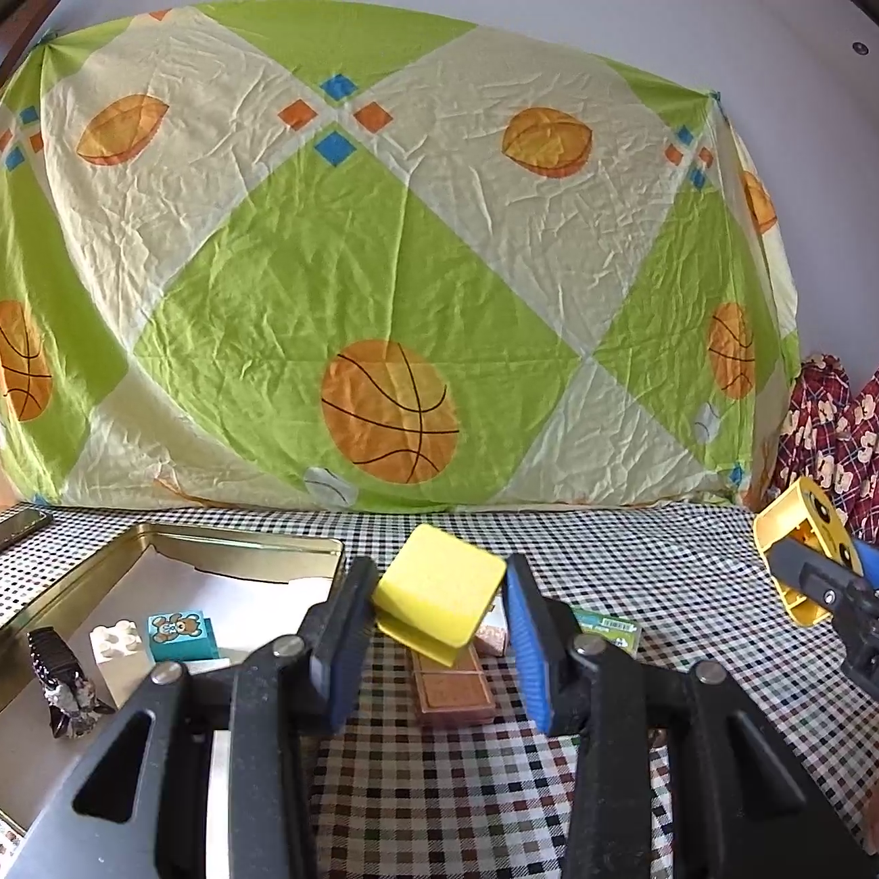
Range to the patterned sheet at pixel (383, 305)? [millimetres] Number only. 411
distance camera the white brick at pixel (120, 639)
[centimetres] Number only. 16.1
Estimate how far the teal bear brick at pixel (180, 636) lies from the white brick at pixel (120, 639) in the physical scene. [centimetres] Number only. 3.9
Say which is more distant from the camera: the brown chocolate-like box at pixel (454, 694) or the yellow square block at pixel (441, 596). brown chocolate-like box
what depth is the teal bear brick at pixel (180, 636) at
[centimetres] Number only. 18.9
